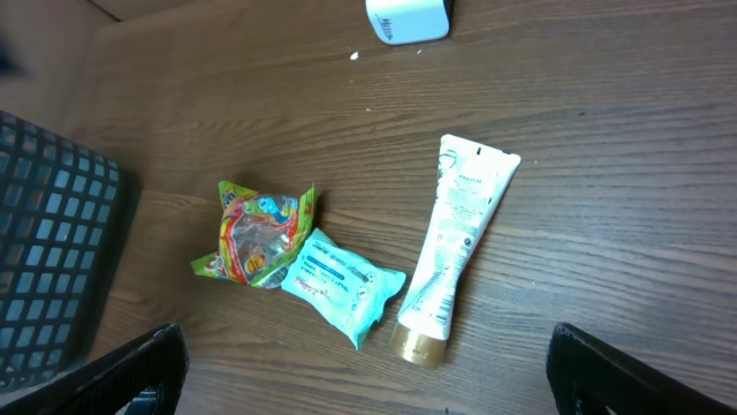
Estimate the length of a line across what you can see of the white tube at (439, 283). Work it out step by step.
True span ≈ 20.9 cm
Endpoints: (415, 362), (482, 145)
Span in pixels = √((482 - 415)² + (362 - 145)²) = 227 px
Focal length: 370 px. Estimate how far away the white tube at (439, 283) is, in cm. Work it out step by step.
Depth = focal length · true span / span in pixels = 370 · 20.9 / 227 = 34.1 cm
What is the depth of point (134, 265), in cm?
59.1
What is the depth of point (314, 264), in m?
0.394
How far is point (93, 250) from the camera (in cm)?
56.8
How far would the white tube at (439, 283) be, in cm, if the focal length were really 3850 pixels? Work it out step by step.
Depth = focal length · true span / span in pixels = 3850 · 20.9 / 227 = 354.5 cm
